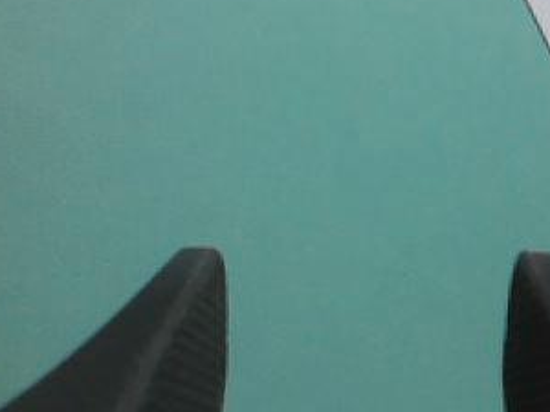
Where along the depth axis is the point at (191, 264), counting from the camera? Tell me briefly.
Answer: Estimated at 11.5 centimeters.
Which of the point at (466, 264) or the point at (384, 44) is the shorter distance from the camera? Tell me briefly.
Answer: The point at (466, 264) is nearer the lens.
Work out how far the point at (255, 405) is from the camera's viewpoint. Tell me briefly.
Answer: Depth: 41.0 centimeters.
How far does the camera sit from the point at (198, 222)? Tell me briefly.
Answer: 45.7 centimeters.
